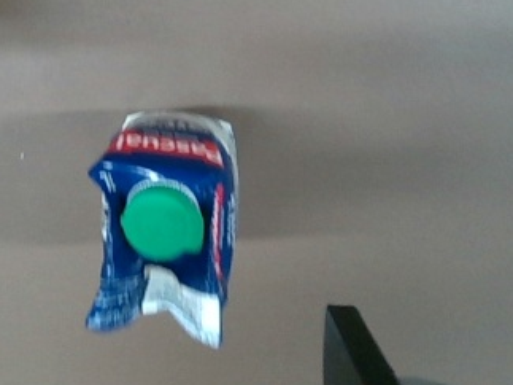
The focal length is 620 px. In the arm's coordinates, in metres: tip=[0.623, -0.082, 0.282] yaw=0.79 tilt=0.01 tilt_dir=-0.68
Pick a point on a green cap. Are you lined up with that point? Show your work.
Green cap: at (164, 221)
Where the gripper would land: (157, 233)
Error right in the picture ~ 0.003 m
Error up in the picture ~ 0.004 m
Picture right, in the arm's axes = (cos(yaw), sin(yaw)) = (cos(0.79), sin(0.79)) = (0.704, 0.710)
Picture up, in the arm's axes = (-sin(yaw), cos(yaw)) = (-0.710, 0.704)
Move = error right * picture right + error up * picture up = 0.003 * (0.704, 0.710) + 0.004 * (-0.710, 0.704) = (-0.001, 0.005) m
New position = tip + move = (0.623, -0.082) + (-0.001, 0.005) = (0.622, -0.077) m
Length of the move = sqrt((-0.001)**2 + 0.005**2) = 0.005 m
Lined up (within 0.02 m)? 0.005 < 0.02, so yes
